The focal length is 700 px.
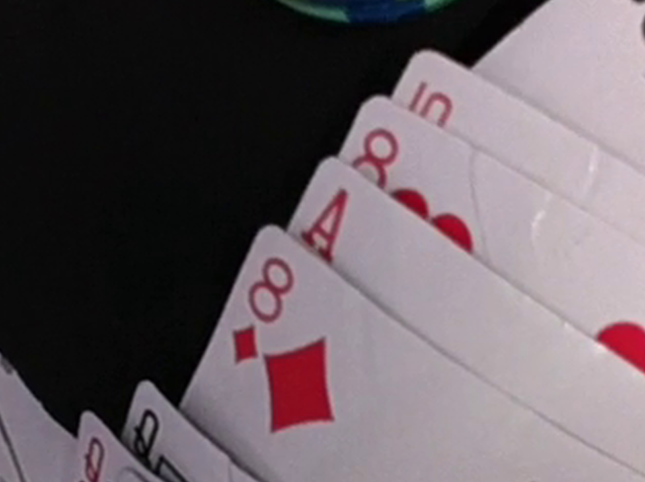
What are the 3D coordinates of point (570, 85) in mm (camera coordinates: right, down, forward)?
(28, -18, 74)

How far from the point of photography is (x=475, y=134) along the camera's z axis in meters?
0.08

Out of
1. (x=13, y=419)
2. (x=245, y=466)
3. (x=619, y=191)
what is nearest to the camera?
(x=619, y=191)

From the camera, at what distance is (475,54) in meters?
0.09

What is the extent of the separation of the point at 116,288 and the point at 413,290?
0.05 metres

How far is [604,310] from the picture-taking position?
72mm

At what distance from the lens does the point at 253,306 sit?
3.56 inches

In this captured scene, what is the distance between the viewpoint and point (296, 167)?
9.9 centimetres

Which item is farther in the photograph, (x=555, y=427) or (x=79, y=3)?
(x=79, y=3)

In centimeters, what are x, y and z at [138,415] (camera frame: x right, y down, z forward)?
(-2.8, 2.6, 10.0)

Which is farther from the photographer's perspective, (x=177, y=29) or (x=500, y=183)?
(x=177, y=29)

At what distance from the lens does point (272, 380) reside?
0.291 feet

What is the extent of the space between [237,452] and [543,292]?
0.05m

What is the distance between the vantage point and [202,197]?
0.10m

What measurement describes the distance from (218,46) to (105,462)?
6.5cm

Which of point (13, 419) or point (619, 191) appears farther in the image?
point (13, 419)

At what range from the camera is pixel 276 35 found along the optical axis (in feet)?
0.32

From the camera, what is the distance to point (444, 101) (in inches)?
3.16

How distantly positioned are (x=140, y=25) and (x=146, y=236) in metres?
0.03

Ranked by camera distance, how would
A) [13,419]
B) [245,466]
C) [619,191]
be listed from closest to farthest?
[619,191], [245,466], [13,419]

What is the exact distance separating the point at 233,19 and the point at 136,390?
60mm

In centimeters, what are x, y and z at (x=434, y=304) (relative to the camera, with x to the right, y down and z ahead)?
(1.3, 0.7, 7.8)

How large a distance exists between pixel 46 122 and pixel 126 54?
0.02 m
